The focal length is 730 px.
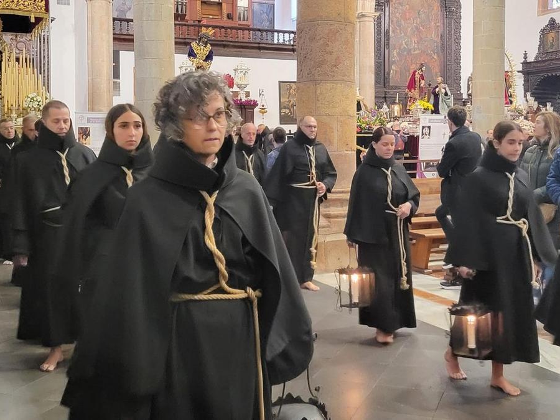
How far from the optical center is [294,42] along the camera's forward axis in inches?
996

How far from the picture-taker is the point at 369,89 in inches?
931

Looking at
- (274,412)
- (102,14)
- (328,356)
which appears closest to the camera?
(274,412)

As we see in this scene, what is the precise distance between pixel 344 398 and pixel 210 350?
8.01ft

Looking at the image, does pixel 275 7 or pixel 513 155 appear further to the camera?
pixel 275 7

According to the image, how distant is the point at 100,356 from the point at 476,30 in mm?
11840

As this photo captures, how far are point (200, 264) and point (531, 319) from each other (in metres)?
2.88

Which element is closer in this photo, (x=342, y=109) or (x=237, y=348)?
(x=237, y=348)

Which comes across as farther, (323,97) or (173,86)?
(323,97)

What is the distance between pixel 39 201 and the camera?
16.9 feet

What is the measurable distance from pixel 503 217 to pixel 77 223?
2624 mm

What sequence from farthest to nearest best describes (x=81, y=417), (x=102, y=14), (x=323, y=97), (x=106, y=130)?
(x=102, y=14)
(x=323, y=97)
(x=106, y=130)
(x=81, y=417)

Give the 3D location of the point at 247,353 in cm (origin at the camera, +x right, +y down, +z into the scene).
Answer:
(-11, 48, 241)

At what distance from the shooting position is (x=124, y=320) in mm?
2212

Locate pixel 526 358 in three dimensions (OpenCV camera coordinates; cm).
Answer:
(152, 92, 454)

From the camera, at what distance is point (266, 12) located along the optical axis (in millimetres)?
29402

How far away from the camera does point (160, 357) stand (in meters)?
2.22

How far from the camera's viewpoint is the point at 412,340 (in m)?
5.98

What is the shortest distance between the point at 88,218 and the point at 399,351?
2714 millimetres

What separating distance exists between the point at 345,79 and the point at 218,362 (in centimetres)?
740

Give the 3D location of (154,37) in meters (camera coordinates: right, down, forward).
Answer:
(-1.94, -2.67, 11.19)

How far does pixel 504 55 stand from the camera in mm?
13124

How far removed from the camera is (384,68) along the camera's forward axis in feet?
90.6
